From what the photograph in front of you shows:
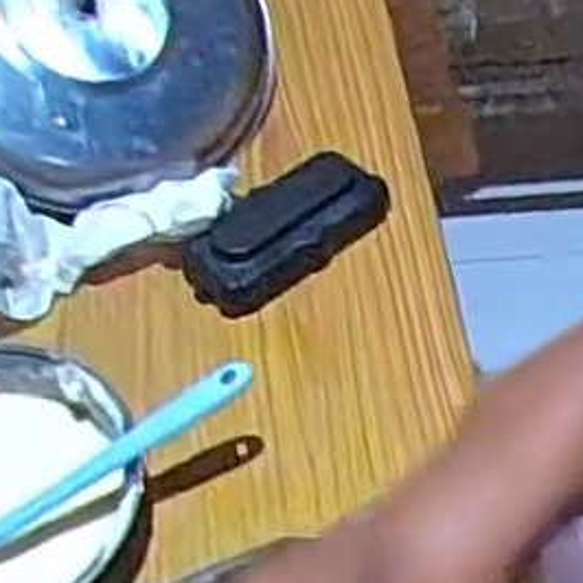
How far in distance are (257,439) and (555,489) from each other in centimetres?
23.4

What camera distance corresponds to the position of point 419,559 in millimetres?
341

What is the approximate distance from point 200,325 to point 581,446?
29.3 cm

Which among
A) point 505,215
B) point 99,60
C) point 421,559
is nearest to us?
point 421,559

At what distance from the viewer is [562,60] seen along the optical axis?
1363 mm

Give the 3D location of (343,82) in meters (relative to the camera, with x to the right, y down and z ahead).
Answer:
(0.031, -0.125, 0.753)

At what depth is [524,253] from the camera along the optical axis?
63.35 inches

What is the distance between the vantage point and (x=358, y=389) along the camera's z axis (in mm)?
568

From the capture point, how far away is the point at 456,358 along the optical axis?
0.592 meters

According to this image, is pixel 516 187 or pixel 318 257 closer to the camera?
pixel 318 257

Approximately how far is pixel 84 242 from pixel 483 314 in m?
1.082

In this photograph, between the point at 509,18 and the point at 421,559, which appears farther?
the point at 509,18

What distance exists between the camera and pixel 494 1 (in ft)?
4.328

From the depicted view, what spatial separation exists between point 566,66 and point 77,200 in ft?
2.810

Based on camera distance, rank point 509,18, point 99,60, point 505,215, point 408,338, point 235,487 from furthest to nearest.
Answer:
point 505,215 → point 509,18 → point 99,60 → point 408,338 → point 235,487

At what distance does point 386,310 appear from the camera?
60.8cm

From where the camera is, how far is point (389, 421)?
55.3 cm

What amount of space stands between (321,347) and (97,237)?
125 millimetres

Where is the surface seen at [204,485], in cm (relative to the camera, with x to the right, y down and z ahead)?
(-3.7, 8.4, 54.2)

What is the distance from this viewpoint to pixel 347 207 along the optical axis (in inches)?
24.43

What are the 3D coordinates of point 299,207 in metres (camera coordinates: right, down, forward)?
(0.004, -0.042, 0.620)

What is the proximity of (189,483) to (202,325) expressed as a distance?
9.0cm

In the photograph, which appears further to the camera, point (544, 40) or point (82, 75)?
point (544, 40)
